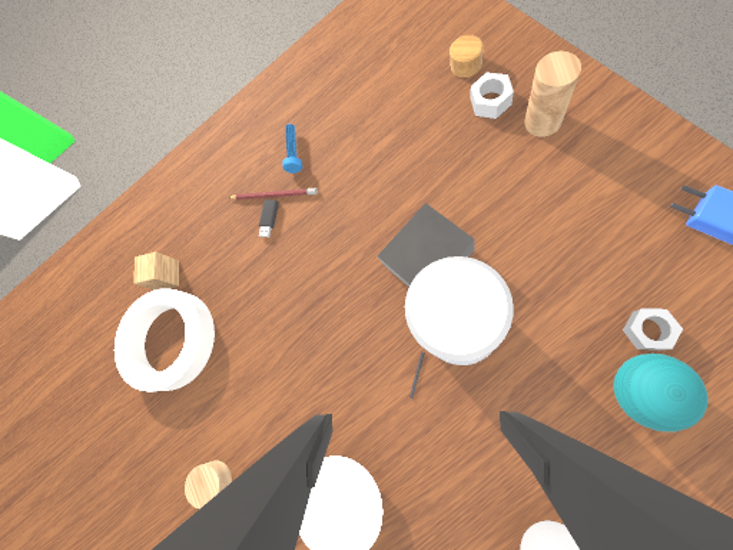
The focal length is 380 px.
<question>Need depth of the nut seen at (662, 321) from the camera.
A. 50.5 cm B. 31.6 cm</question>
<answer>B</answer>
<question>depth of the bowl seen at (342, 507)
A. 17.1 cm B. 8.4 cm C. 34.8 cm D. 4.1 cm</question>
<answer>C</answer>
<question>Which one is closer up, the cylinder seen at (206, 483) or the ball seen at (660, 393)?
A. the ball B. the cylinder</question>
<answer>A</answer>
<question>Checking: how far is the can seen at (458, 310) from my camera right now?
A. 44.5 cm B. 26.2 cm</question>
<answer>B</answer>
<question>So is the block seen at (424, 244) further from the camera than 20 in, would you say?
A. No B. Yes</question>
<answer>A</answer>
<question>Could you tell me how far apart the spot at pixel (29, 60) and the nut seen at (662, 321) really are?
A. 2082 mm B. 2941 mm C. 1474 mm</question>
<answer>B</answer>
